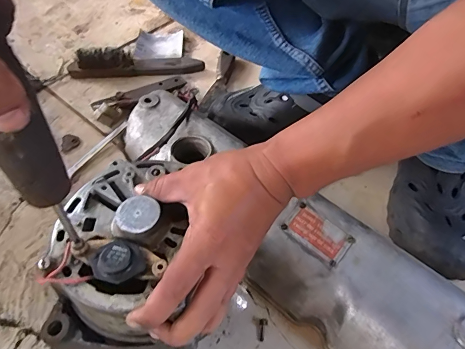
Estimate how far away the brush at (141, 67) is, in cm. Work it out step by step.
Edge pixels: (67, 67), (202, 61)
Physical size across the line of sight ≈ 24.1 cm
Apparent size = √((202 − 67)² + (67 − 61)²) = 135 px
Focal length ≈ 380 px
Depth = focal length × physical size ÷ apparent size = 380 × 24.1 ÷ 135 = 67.8 cm
